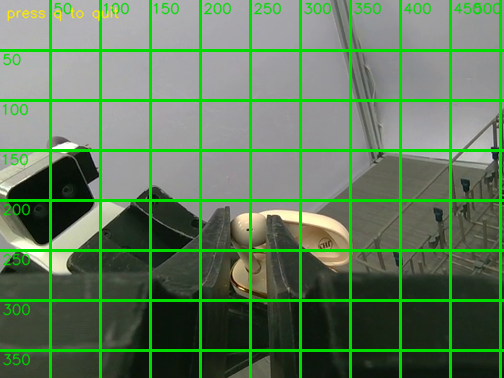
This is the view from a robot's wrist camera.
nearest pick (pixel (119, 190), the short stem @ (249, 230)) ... short stem @ (249, 230)
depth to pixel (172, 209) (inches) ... 7.9
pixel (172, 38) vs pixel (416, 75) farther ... pixel (416, 75)
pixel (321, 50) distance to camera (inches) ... 30.4
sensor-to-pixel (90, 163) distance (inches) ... 8.3
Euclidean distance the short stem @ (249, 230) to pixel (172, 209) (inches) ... 3.0
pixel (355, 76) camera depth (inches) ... 32.7
